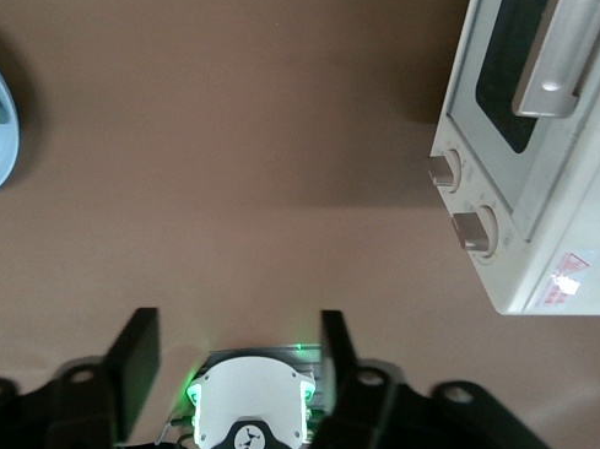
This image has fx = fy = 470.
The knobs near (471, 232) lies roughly 23.1 centimeters from the fingertips.
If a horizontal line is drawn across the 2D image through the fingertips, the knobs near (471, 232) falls above it.
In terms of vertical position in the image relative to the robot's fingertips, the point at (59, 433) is further down.
